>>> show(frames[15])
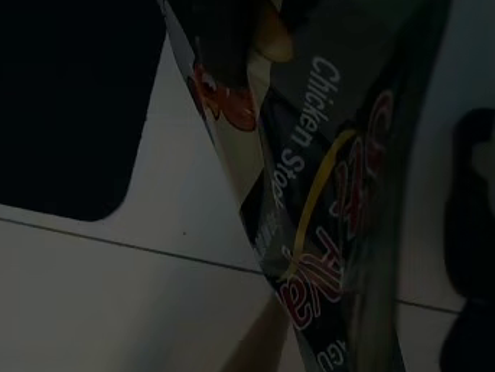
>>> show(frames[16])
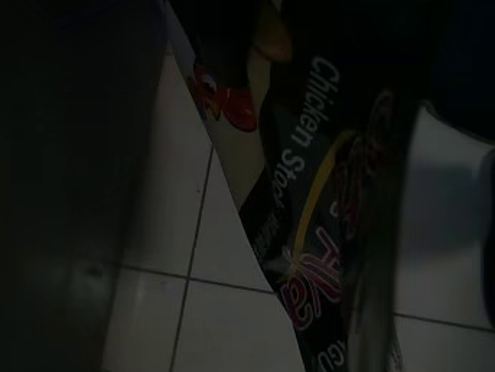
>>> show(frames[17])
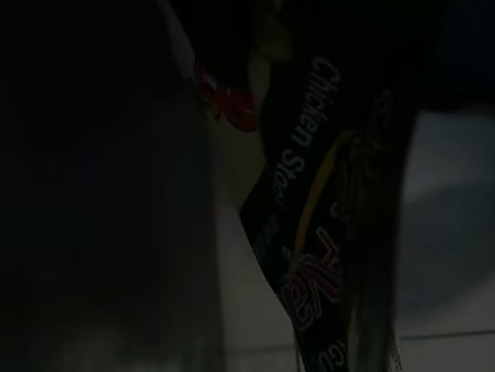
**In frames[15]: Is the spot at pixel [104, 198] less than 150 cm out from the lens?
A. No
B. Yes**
B

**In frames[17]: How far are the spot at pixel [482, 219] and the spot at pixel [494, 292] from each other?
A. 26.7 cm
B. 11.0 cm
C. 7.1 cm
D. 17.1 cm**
C

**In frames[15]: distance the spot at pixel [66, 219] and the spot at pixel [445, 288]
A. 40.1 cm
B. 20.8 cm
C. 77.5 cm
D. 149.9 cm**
A

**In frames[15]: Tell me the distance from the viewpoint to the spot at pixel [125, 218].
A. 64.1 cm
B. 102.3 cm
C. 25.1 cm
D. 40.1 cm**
A

